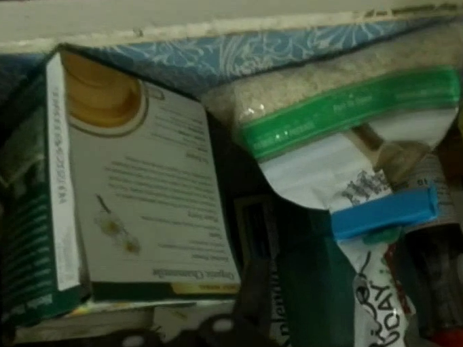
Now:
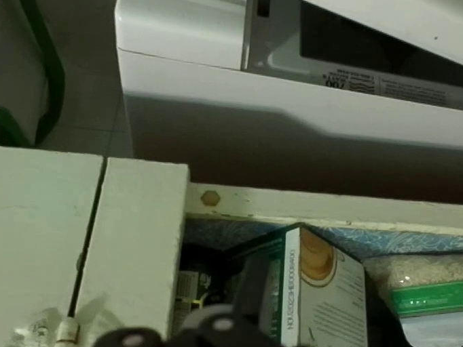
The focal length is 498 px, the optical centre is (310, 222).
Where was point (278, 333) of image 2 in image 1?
[48, 211]
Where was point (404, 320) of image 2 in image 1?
[266, 165]
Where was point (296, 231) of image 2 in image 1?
[57, 59]
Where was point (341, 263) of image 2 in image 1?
[159, 103]
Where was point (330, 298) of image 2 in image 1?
[140, 151]
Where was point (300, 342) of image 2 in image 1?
[80, 218]
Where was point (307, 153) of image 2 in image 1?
out of view
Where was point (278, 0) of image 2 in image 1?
out of view
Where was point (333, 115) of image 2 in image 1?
out of view
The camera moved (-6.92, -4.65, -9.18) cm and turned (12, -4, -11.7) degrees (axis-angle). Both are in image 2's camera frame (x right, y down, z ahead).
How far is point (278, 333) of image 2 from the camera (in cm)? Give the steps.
Match in image 1: (48, 211)
Lens distortion: small
Corrected for the turn = (48, 211) rotated by (-12, 4, 11.7) degrees = (86, 266)
Parallax in x = 86 - 278 = -192 px
Pixels from centre = 86 - 310 = -224 px
Depth = (focal length × move right - pixels from centre × move ahead) / parallax = (498 × (-6.92) - (-224) × (-9.18)) / (-192) = (-3446.16 - 2056.32) / (-192) = -5502.48 / (-192) = 28.7 cm
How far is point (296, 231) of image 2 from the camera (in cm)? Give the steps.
Match in image 1: (57, 59)
Lens distortion: small
Corrected for the turn = (57, 59) rotated by (-12, 4, 11.7) degrees = (136, 131)
Parallax in x = 136 - 296 = -160 px
Pixels from centre = 136 - 310 = -174 px
Depth = (focal length × move right - pixels from centre × move ahead) / parallax = (498 × (-6.92) - (-174) × (-9.18)) / (-160) = (-3446.16 - 1597.32) / (-160) = -5043.48 / (-160) = 31.5 cm
